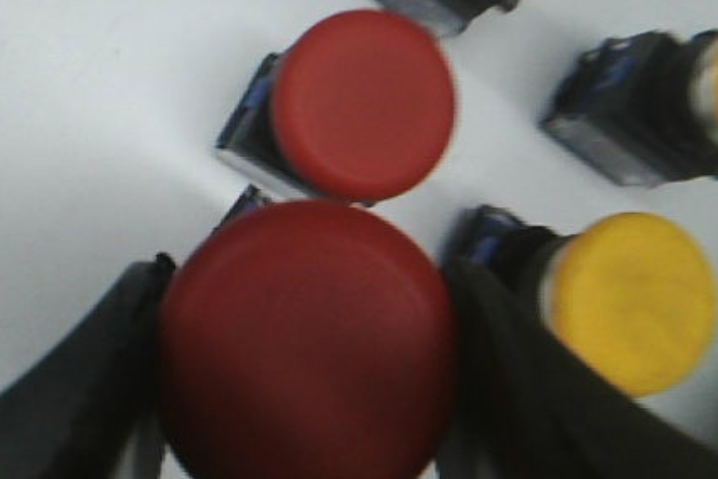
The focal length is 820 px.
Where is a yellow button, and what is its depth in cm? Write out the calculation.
Pixel: (631, 302)
Edges: (575, 237), (699, 361)
Apparent size = sqrt((699 - 575)^2 + (361 - 237)^2) = 175 px
True size ≈ 3.7 cm
Depth = focal length * true size / apparent size = 820 * 3.7 / 175 = 17.3 cm
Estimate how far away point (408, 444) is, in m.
0.105
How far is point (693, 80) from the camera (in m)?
0.196
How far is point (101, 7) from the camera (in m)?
0.226
